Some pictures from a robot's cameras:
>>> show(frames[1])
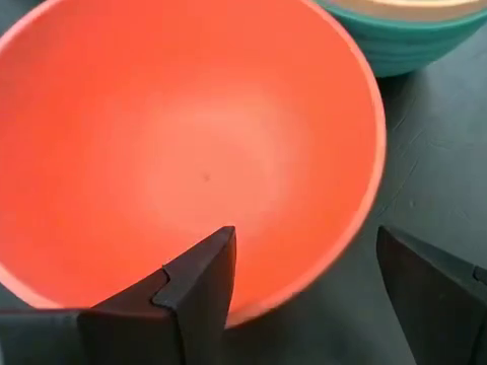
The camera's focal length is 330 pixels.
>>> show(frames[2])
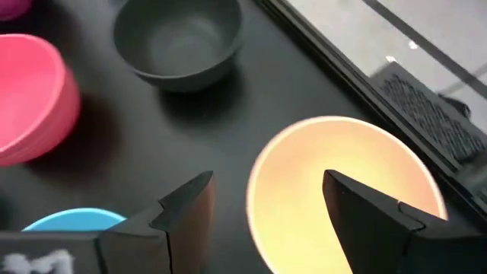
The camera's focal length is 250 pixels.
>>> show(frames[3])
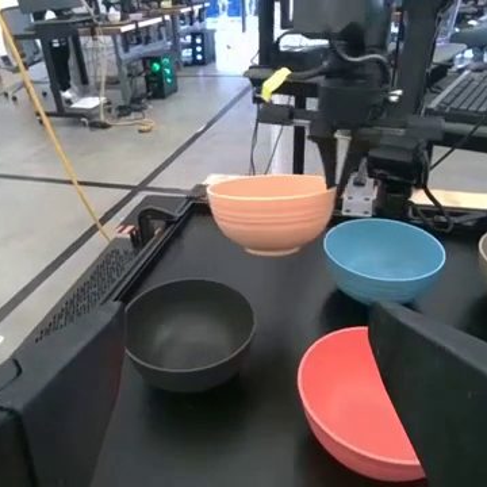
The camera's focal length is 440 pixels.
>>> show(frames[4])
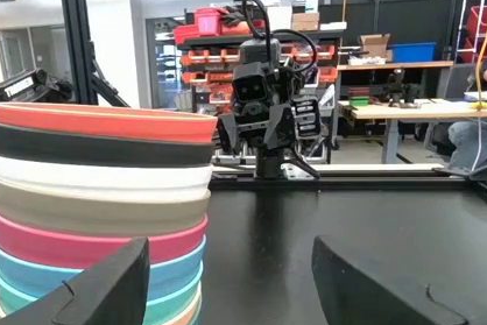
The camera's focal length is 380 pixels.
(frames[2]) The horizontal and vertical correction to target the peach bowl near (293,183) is 1.4 inches to the right and 2.6 inches down.
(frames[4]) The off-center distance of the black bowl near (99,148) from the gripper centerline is 2.4 inches to the left.
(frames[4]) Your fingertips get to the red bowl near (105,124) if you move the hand 2.2 inches to the left, 0.7 inches up and 3.7 inches forward.
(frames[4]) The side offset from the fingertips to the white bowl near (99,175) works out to 2.5 inches to the left.
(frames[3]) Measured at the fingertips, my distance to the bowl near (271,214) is 13.4 inches.
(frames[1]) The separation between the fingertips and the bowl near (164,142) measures 4.1 inches.
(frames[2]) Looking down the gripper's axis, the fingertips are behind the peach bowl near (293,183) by 4.2 inches.
